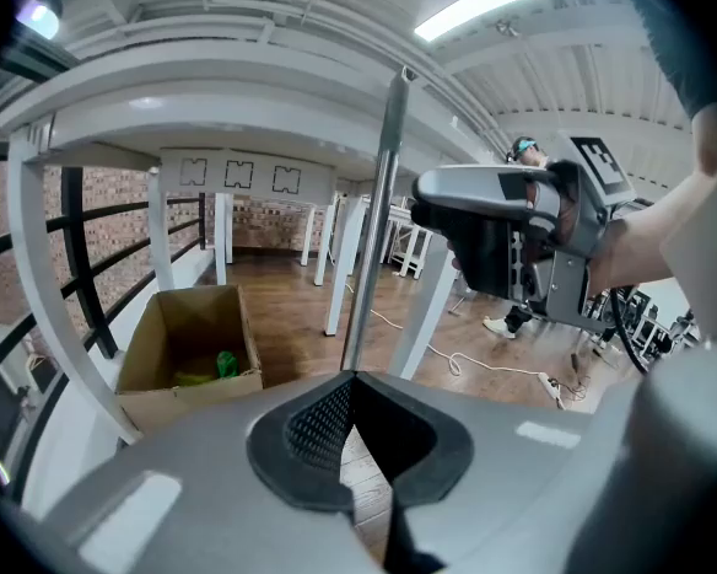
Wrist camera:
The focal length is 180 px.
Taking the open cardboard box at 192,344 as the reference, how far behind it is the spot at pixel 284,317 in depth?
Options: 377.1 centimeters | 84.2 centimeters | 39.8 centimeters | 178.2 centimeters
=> 39.8 centimeters
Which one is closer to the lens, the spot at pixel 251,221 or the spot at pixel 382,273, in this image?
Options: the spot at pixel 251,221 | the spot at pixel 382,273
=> the spot at pixel 251,221
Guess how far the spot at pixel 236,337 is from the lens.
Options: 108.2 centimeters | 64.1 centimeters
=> 64.1 centimeters
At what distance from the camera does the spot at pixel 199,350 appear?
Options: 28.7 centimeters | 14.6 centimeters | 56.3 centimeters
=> 56.3 centimeters
